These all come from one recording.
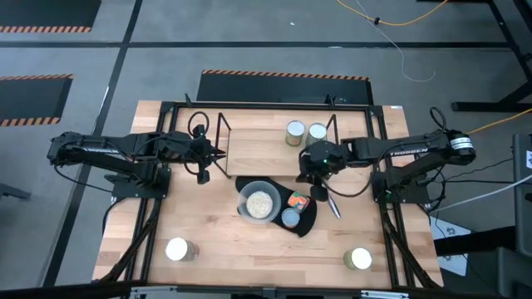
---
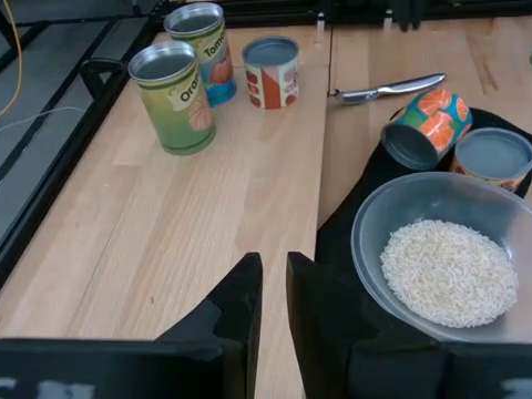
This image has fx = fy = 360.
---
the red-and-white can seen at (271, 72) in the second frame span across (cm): 5.8
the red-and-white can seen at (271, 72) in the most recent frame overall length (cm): 8.2
